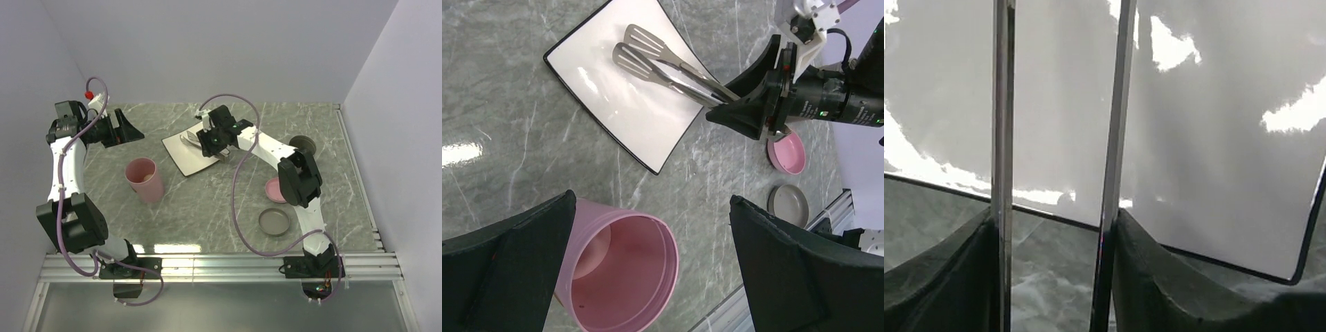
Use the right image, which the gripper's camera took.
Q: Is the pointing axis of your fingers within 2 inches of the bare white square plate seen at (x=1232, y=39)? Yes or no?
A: No
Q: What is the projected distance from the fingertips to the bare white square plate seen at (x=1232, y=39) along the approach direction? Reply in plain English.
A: The along-axis distance from the fingertips to the bare white square plate seen at (x=1232, y=39) works out to 7.6 centimetres.
